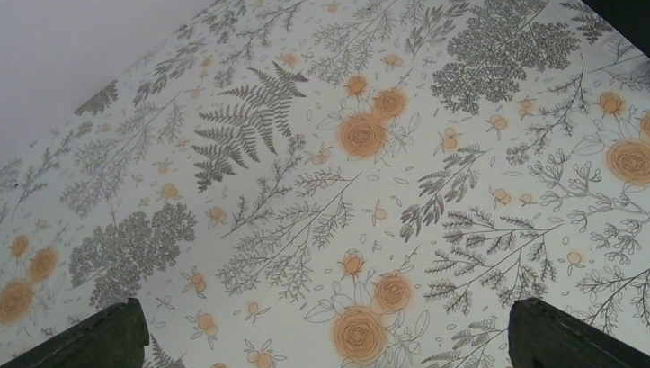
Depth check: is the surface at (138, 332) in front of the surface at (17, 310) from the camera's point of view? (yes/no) Yes.
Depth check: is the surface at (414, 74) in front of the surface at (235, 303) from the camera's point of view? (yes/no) No.
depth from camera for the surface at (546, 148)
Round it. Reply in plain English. It's 13 inches away.
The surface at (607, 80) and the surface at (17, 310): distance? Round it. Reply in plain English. It's about 23 inches.
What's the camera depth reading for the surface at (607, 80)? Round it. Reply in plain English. Approximately 13 inches.
